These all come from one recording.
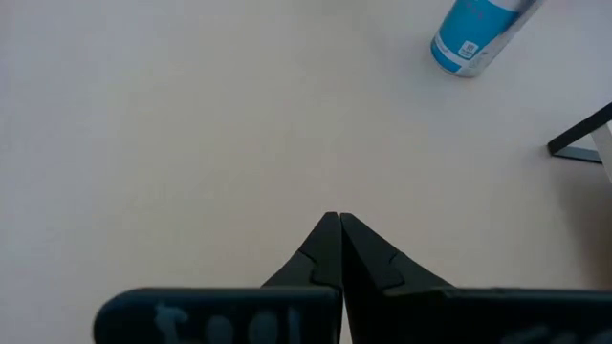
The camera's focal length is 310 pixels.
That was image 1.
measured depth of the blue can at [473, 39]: 25 cm
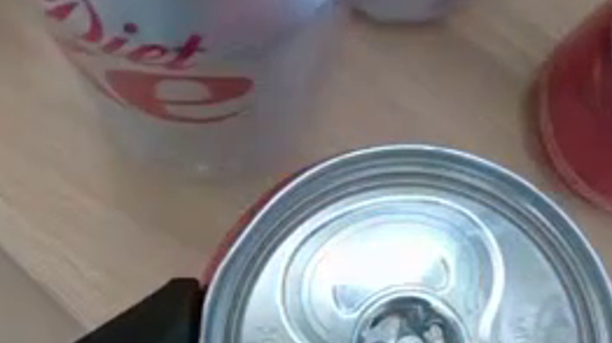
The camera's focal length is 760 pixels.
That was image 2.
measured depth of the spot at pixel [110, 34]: 11 cm
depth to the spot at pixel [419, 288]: 9 cm
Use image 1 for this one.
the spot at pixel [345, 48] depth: 26 cm
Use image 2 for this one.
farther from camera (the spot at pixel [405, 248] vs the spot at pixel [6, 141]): the spot at pixel [6, 141]
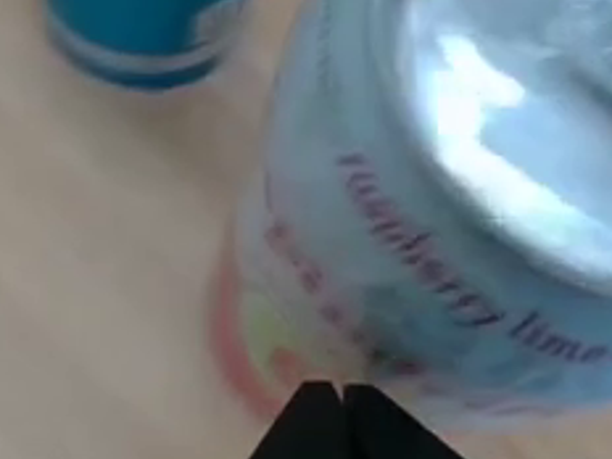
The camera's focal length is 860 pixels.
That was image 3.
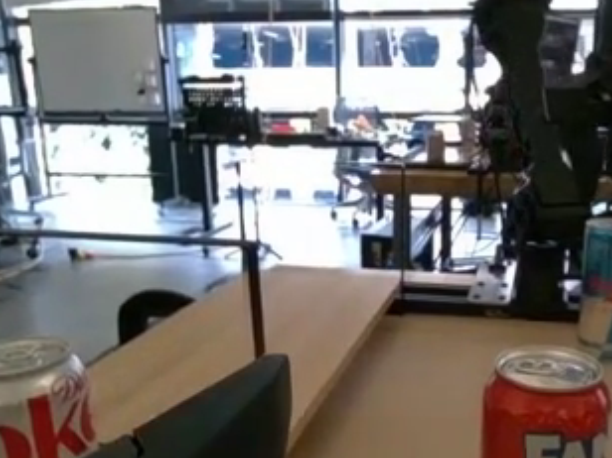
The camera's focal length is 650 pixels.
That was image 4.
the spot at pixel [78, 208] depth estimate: 478 cm
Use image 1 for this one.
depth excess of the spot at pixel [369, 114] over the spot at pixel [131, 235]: 7 cm
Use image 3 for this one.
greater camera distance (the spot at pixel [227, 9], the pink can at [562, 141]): the spot at pixel [227, 9]
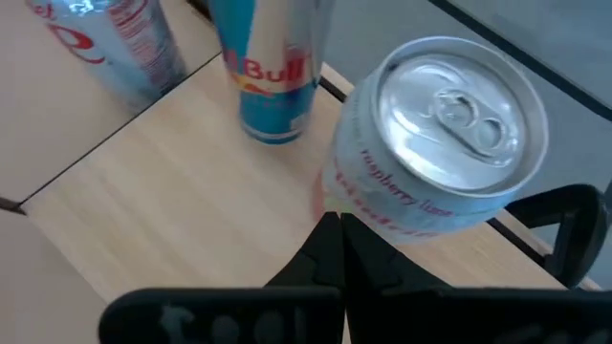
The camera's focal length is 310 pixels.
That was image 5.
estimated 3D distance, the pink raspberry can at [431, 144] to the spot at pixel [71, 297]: 27 cm
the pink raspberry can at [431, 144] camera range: 9 cm
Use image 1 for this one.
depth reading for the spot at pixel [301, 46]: 25 cm
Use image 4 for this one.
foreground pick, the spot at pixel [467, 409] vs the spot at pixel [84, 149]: the spot at pixel [467, 409]
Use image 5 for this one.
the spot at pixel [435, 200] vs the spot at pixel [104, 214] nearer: the spot at pixel [435, 200]
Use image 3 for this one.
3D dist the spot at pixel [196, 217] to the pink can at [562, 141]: 12 cm
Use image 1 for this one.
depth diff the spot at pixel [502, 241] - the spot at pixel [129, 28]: -4 cm
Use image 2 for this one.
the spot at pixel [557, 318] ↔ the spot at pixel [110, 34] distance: 7 cm
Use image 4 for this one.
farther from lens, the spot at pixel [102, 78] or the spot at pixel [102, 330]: the spot at pixel [102, 78]
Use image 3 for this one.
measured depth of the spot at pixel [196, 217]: 21 cm
